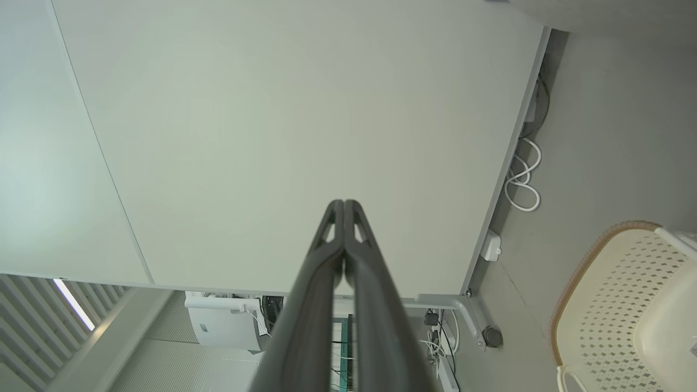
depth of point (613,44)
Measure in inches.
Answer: Maybe 19.1 inches.
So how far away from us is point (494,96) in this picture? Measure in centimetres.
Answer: About 65.9 centimetres from the camera.
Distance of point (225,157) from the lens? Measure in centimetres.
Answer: About 74.7 centimetres from the camera.
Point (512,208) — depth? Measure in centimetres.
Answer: Depth: 81.9 centimetres.
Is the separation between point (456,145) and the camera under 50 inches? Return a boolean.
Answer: true
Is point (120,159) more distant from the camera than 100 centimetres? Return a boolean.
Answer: false
